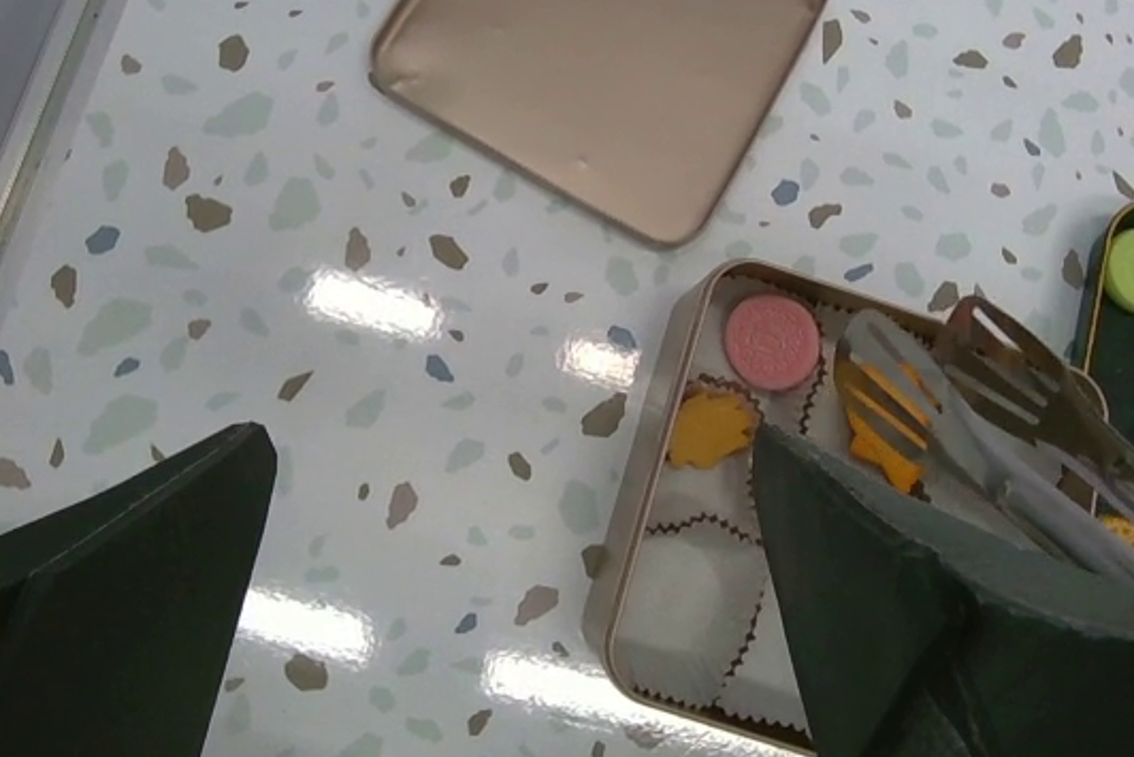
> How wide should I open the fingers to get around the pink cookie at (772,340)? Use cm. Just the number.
4.2
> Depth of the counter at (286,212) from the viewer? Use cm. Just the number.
39.0
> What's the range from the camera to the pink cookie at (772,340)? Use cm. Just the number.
37.3
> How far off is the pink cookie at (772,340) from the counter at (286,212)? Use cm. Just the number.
23.2
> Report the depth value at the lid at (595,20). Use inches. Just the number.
16.7
